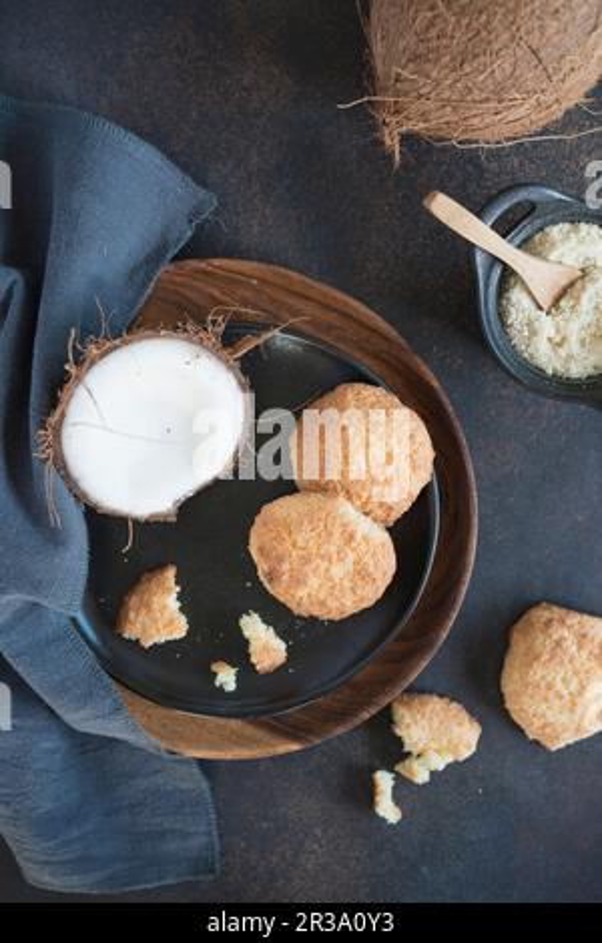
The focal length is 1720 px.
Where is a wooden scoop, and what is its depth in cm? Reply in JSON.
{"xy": [504, 251], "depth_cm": 85.3}
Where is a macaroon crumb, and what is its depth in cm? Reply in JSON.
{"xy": [432, 735], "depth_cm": 92.4}
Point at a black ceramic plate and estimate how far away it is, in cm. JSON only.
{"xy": [237, 578], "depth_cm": 88.5}
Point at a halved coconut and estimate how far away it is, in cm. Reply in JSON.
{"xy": [149, 422], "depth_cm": 81.6}
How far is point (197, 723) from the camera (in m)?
0.90
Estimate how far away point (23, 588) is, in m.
0.84
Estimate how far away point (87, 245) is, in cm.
84.0
